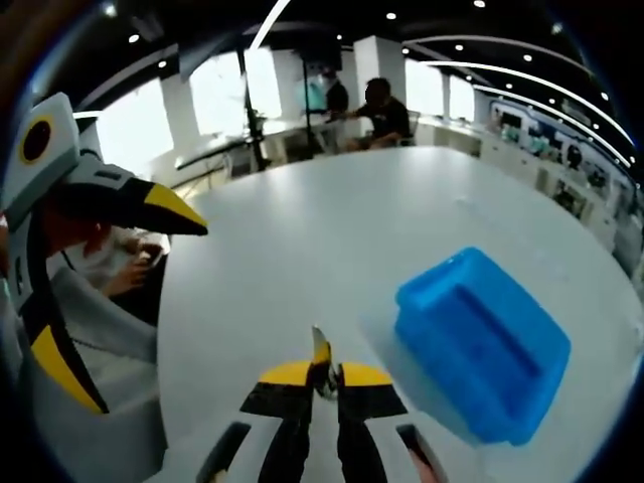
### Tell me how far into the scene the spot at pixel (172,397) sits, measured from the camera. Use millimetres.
Around 130 millimetres.

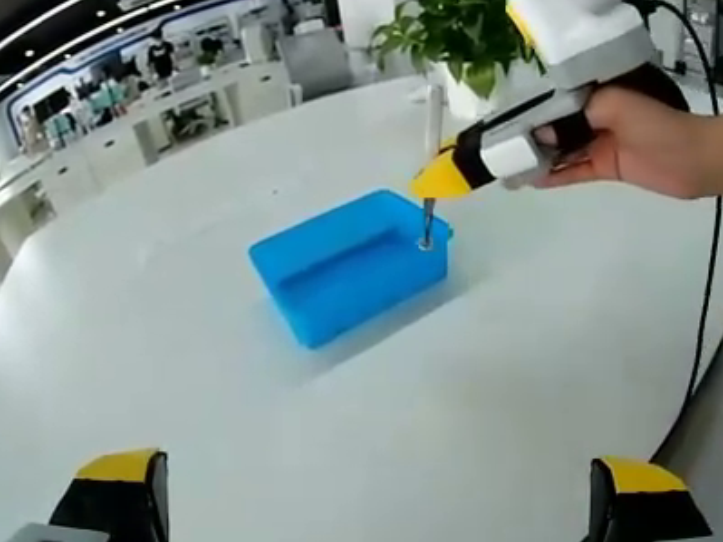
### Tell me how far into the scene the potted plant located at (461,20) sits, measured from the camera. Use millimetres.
Around 554 millimetres.

